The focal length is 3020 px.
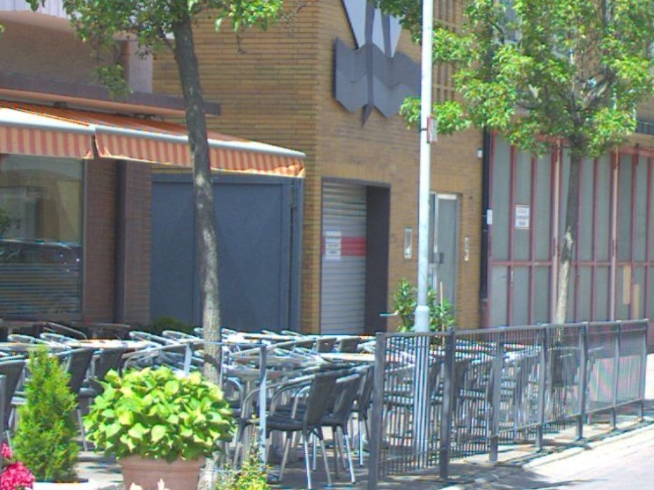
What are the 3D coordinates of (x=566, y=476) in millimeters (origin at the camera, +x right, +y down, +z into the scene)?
(1757, 1693, 22125)

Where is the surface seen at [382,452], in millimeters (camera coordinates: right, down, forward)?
(418, 1563, 22846)

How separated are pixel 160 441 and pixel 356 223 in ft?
71.3

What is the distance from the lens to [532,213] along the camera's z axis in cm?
4449

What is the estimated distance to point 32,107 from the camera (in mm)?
25739

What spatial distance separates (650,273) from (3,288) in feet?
81.9

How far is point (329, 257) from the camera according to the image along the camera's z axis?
3660 cm

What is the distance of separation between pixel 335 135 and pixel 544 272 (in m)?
9.25

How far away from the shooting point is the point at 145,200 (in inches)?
1222

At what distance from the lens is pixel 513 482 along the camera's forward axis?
21.0 m

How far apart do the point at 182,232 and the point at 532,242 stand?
8.84m

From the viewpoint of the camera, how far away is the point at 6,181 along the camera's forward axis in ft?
92.3

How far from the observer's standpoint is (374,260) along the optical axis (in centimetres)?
3875

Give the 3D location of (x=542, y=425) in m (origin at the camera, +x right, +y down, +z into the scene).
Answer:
(1.68, 1.40, 23.45)

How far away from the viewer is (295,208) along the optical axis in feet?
120

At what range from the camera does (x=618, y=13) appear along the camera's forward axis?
102 ft

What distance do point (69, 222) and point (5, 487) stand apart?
17935 millimetres
